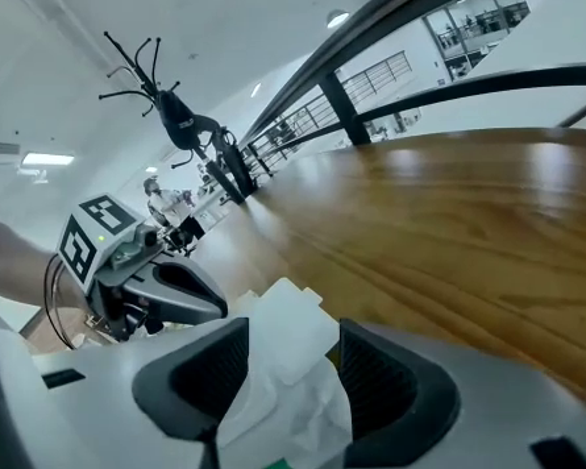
- How far away does the point at [240, 254] sit from the point where this was shot?
- 435 mm
- Please tell me whether the point at [336, 173] or the point at [445, 75] is farther from the camera.
- The point at [445, 75]
- Between the point at [240, 254] and the point at [336, 173], what's the distance?
- 293 mm
